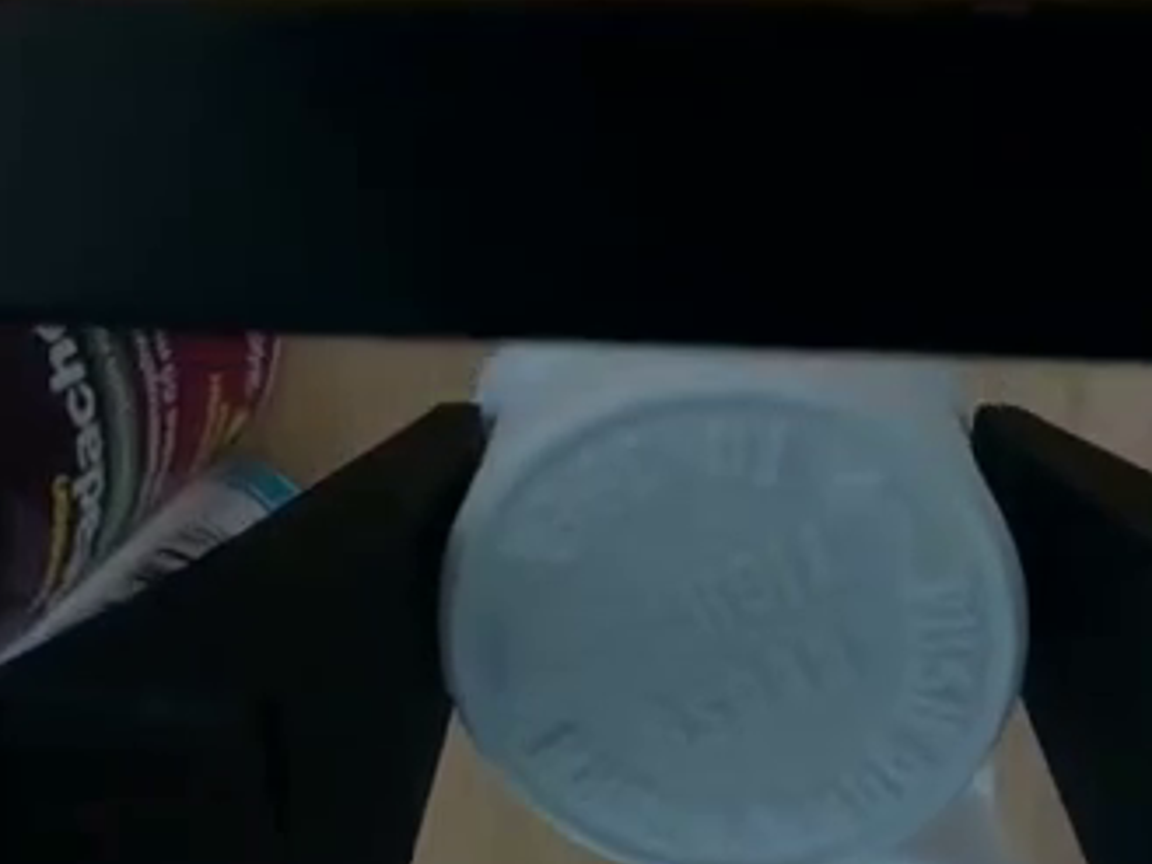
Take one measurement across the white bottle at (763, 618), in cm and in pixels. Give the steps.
Actual size: about 4.3 cm
Opposite edges: (444, 604), (1028, 631)
Apparent size = sqrt((1028 - 444)^2 + (631 - 604)^2) = 585 px
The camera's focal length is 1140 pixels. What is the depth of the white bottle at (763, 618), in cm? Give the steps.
Distance = focal length * actual size / apparent size = 1140 * 4.3 / 585 = 8.4 cm
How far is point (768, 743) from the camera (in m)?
0.08
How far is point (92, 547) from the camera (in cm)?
12.4
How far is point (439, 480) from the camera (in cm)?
8.7
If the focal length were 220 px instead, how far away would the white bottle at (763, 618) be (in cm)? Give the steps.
Distance = focal length * actual size / apparent size = 220 * 4.3 / 585 = 1.6 cm
